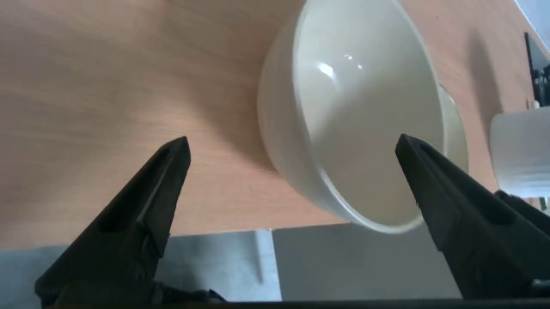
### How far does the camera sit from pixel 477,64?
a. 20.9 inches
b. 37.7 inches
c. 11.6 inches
a.

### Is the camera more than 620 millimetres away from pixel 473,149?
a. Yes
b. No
b.

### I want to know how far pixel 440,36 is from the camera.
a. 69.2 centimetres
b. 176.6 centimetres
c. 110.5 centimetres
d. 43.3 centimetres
d.

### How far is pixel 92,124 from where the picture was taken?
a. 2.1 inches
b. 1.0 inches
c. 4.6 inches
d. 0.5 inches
c.

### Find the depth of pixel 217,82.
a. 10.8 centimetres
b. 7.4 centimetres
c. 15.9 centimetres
c.

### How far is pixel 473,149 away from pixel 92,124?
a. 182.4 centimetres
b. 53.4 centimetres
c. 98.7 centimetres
b.

